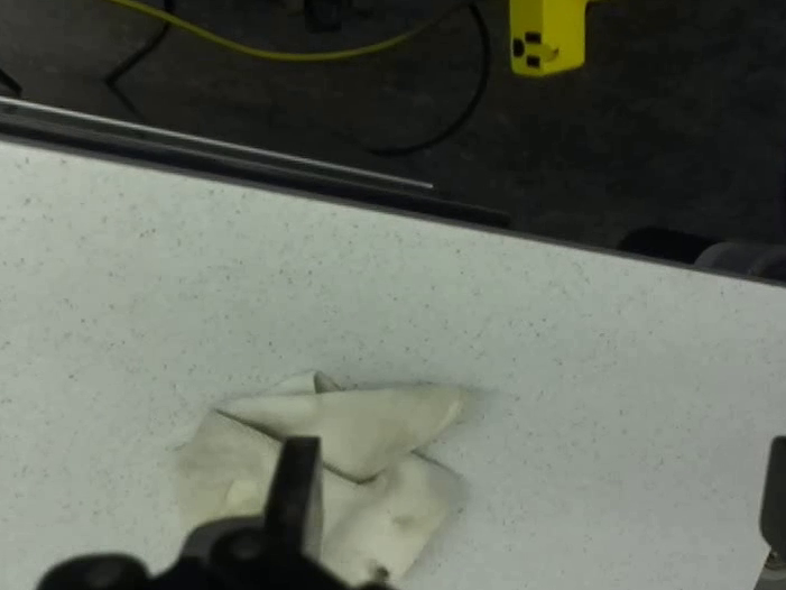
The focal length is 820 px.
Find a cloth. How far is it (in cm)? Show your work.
Location: (389, 492)
Edges: (179, 463), (458, 490)
Apparent size = √((458 - 179)² + (490 - 463)²) = 280 px
Real size ≈ 16.7 cm
Depth = focal length · real size / apparent size = 820 · 16.7 / 280 = 48.9 cm
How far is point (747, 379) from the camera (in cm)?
53.6
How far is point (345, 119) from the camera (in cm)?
128.6
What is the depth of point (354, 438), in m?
0.439
